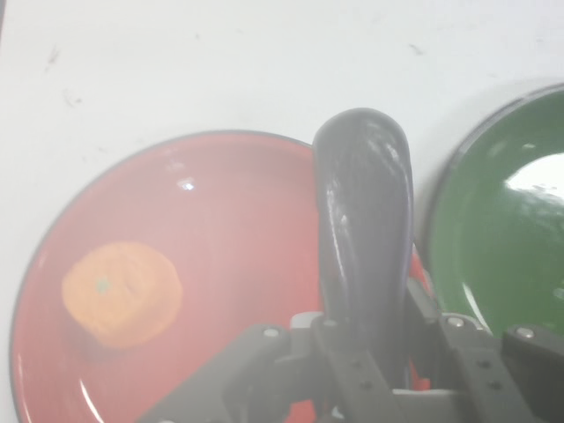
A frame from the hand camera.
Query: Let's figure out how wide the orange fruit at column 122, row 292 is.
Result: About 6.0 cm
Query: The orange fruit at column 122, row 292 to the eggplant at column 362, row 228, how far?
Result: About 18.1 cm
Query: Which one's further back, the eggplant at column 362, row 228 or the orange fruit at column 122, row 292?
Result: The orange fruit
